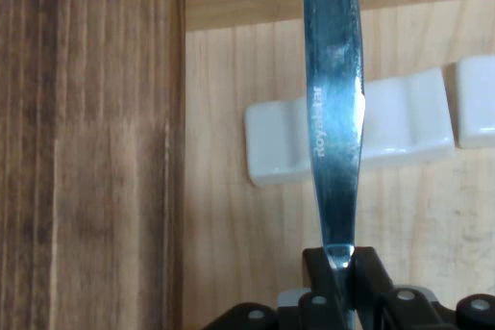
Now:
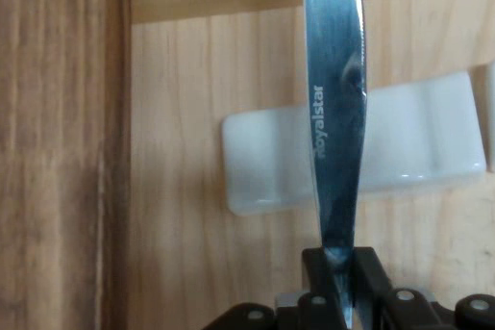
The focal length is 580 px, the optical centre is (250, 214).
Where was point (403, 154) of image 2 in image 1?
[390, 132]
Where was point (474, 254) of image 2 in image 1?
[447, 213]
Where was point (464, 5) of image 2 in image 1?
[439, 17]
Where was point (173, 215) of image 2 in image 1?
[204, 186]
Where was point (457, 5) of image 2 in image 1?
[433, 17]
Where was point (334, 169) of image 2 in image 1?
moved
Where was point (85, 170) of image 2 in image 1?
[155, 131]
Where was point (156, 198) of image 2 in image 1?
[190, 173]
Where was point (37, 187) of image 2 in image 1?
[119, 144]
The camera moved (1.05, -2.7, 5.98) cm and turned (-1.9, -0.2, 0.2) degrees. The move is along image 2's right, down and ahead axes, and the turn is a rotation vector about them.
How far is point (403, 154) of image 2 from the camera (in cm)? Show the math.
In image 1: (390, 132)
Lens distortion: small
Without the rotation = (390, 132) rotated by (1.9, 0.2, -0.2) degrees = (393, 112)
Parallax in y = 112 - 154 = -42 px
Pixels from centre = 112 - 214 = -102 px
Depth = (focal length * move down - pixels from centre * move ahead) / parallax = (580 * (-2.7) - (-102) * 5.98) / (-42) = (-1566 - (-609.96)) / (-42) = -956.04 / (-42) = 22.8 cm
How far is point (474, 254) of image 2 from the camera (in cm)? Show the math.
In image 1: (447, 213)
Lens distortion: small
Without the rotation = (447, 213) rotated by (1.9, 0.2, -0.2) degrees = (449, 193)
Parallax in y = 193 - 254 = -61 px
Pixels from centre = 193 - 214 = -21 px
Depth = (focal length * move down - pixels from centre * move ahead) / parallax = (580 * (-2.7) - (-21) * 5.98) / (-61) = (-1566 - (-125.58)) / (-61) = -1440.42 / (-61) = 23.6 cm
